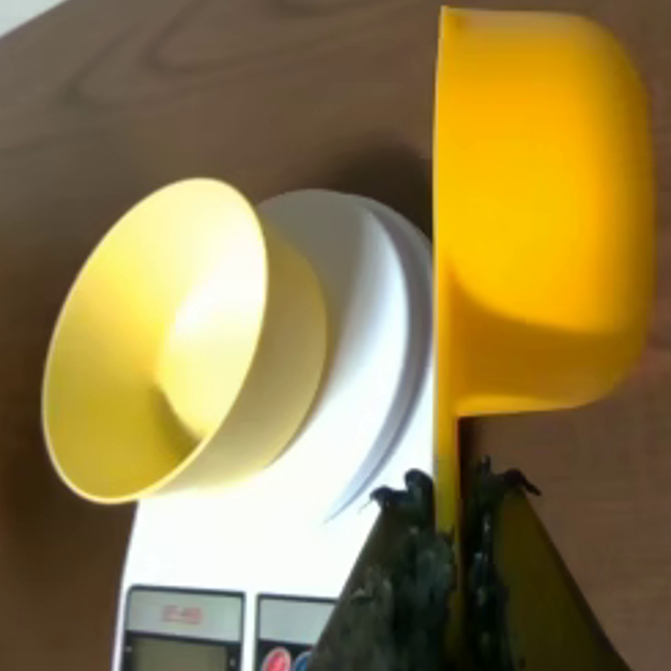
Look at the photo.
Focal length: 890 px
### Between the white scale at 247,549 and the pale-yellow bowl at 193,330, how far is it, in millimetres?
91 millimeters.

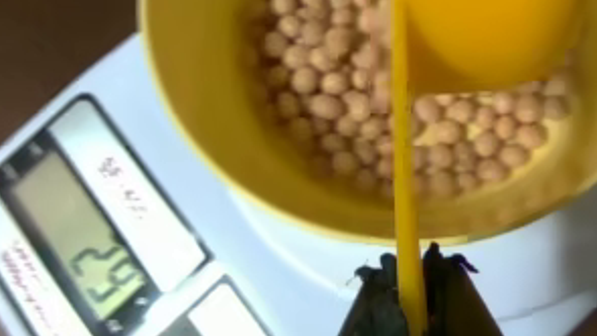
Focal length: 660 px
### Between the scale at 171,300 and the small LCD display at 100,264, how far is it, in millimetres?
25 millimeters.

